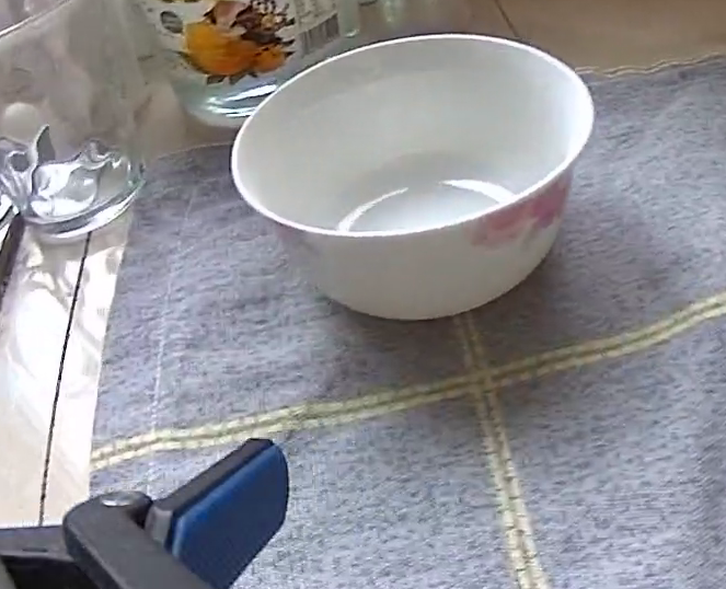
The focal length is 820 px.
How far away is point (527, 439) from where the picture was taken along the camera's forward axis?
211mm

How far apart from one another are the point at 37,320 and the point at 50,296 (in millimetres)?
12

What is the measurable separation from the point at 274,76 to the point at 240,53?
0.065ft

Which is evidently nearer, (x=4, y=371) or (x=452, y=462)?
(x=452, y=462)

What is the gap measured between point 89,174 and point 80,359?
8.3 cm

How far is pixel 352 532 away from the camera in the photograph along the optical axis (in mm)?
202

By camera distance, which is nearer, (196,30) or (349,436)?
(349,436)

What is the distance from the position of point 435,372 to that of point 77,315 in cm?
14.0

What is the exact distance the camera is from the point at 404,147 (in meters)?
0.285

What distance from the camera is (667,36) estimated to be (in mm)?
355

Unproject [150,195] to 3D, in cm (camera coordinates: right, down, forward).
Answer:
(-8.9, -4.0, 33.0)

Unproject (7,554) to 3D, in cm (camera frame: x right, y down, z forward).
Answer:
(-4.7, 3.3, 9.4)

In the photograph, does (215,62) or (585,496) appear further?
(215,62)

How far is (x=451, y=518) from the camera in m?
0.199

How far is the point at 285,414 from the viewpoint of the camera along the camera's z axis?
0.766ft

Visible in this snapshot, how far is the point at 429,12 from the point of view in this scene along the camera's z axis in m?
0.380

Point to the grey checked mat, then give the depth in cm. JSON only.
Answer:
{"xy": [648, 399], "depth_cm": 20.9}

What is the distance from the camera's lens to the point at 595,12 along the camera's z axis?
386 mm
